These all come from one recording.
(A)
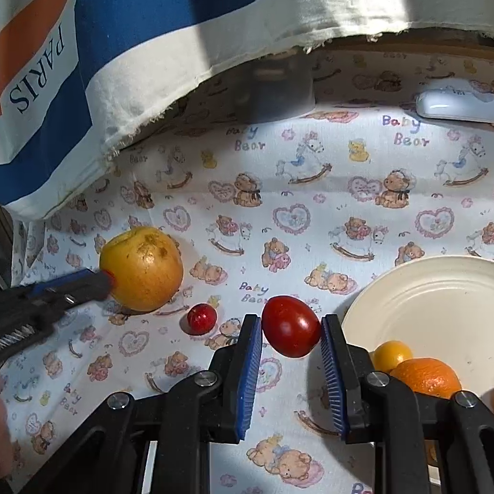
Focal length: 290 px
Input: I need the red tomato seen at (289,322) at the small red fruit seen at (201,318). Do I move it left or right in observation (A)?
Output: Left
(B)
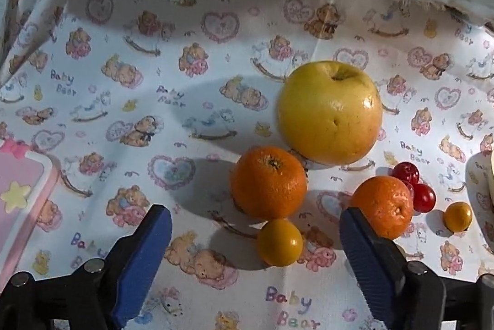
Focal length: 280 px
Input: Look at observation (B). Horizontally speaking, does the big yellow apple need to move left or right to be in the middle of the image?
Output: Left
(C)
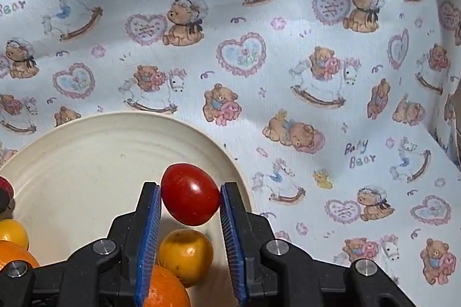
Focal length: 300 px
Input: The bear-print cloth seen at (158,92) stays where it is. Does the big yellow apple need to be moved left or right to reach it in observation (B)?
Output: Left
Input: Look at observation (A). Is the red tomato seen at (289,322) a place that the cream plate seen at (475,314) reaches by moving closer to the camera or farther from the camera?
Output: Closer
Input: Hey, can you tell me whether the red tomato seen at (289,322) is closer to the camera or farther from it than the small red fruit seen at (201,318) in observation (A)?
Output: Closer
